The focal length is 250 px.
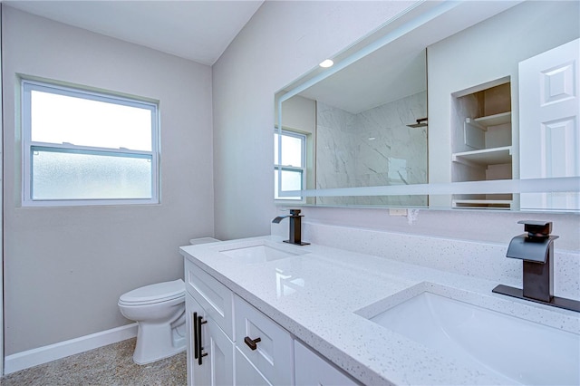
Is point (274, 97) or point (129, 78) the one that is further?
point (129, 78)

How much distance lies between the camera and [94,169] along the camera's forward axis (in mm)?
2096

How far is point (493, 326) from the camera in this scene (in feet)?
1.92

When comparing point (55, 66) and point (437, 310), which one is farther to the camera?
point (55, 66)

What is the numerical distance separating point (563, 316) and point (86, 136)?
280cm

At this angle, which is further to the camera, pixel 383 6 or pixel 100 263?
pixel 100 263

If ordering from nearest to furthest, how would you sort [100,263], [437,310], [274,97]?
[437,310]
[274,97]
[100,263]

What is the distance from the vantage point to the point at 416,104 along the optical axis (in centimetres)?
93

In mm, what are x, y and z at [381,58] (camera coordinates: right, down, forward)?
(375, -548, 1033)

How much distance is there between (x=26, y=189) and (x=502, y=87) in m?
2.75

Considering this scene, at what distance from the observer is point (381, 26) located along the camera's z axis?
3.29 ft

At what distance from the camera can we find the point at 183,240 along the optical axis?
240 centimetres

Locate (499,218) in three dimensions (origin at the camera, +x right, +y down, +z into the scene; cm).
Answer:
(60, 7, 72)

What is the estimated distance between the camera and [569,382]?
1.57 feet

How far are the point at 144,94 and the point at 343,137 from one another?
1.92m

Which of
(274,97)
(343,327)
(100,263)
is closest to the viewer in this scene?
(343,327)

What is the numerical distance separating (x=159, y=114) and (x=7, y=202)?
1.21 metres

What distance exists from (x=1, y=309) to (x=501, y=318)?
8.64ft

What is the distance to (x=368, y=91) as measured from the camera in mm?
1102

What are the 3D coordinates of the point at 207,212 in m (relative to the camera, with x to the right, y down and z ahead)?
(-0.84, 0.20, 2.56)

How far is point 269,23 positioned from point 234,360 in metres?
1.91

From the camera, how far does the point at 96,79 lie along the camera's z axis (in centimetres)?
203

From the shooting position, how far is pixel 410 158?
94 cm
